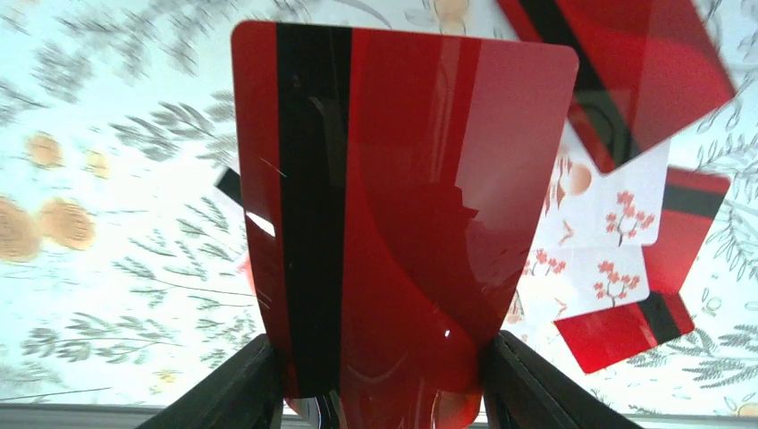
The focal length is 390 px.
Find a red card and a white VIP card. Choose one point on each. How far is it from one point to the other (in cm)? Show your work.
Red card: pixel (617, 332), depth: about 17.9 cm
White VIP card: pixel (577, 281), depth: about 17.1 cm
Offset across the image: about 3.4 cm
Depth offset = 17.9 - 17.1 = 0.8 cm
Straight-line distance = sqrt(offset across the image^2 + depth offset^2) = sqrt(3.4^2 + 0.8^2) = 3.5 cm
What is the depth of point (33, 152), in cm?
18.5
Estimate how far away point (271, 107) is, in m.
0.062
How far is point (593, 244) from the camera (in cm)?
16.5
